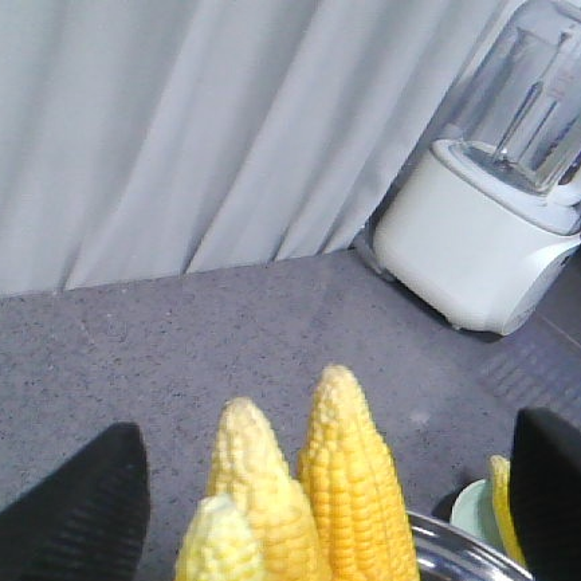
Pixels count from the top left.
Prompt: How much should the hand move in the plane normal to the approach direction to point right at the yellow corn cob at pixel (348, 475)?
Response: right: 0.4 inches; down: 3.1 inches

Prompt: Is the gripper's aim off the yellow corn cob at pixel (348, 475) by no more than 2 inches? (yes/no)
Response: no

